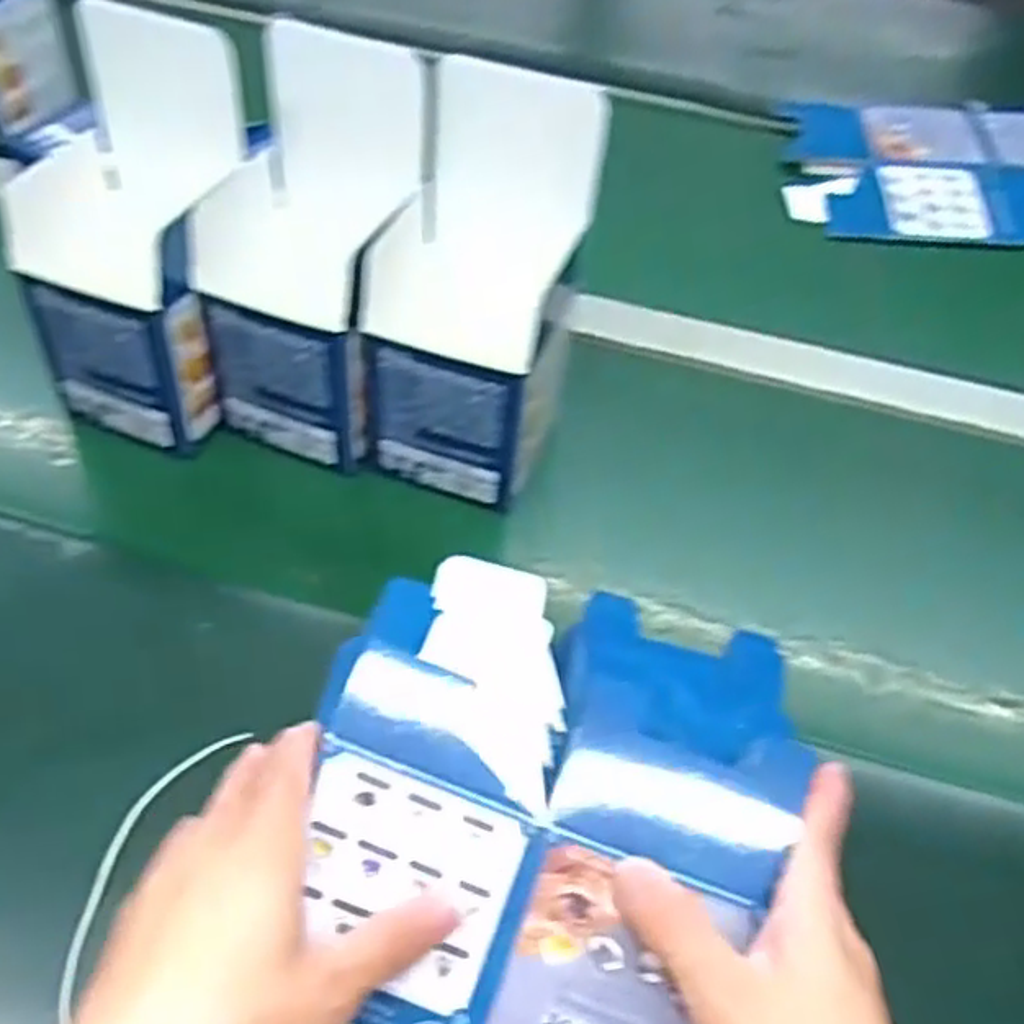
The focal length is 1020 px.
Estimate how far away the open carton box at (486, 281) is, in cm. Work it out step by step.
Edge pixels: (514, 67), (431, 489)
Actual size ≈ 21.1 cm
Apparent size = √((514 - 431)² + (489 - 67)²) = 430 px
Distance = focal length · actual size / apparent size = 1020 · 21.1 / 430 = 50.1 cm
